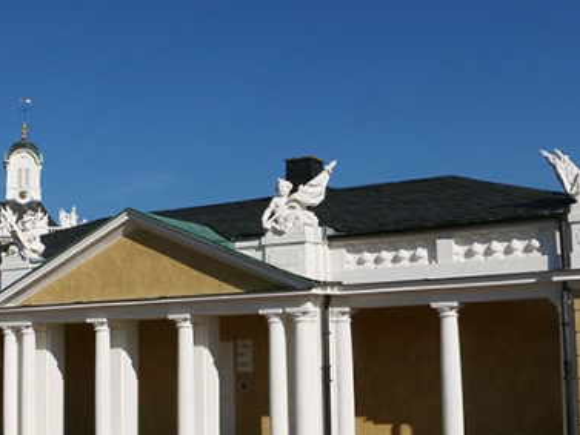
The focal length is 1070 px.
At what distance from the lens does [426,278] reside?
18.0 meters

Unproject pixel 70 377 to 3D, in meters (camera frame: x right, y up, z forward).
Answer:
(-5.08, -3.71, 24.46)

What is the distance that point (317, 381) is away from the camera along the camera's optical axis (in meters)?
18.6

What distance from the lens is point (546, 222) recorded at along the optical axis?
17115mm

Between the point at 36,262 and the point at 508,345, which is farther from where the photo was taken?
the point at 36,262

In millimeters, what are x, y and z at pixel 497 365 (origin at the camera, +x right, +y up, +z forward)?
(3650, -2612, 19359)

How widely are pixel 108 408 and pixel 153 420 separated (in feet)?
7.03

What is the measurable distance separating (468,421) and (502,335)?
1661mm

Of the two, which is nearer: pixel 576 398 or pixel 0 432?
pixel 576 398

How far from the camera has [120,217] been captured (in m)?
20.6

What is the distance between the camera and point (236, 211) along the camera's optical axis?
23722 mm

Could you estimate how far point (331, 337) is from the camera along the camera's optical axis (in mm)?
18903

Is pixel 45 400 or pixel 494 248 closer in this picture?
pixel 494 248

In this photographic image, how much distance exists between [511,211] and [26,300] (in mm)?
10162

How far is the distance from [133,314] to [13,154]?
59.5 m

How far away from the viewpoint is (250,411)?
21.7m

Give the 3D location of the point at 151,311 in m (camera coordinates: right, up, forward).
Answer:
(-2.63, -1.79, 20.22)

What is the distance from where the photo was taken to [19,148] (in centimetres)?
7737

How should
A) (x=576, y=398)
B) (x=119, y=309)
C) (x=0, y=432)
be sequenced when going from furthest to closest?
(x=0, y=432)
(x=119, y=309)
(x=576, y=398)

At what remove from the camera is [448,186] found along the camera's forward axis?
69.1 ft

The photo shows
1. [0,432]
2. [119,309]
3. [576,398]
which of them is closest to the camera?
[576,398]

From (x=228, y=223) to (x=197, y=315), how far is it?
3.45 m

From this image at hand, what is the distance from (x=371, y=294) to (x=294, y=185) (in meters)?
5.89
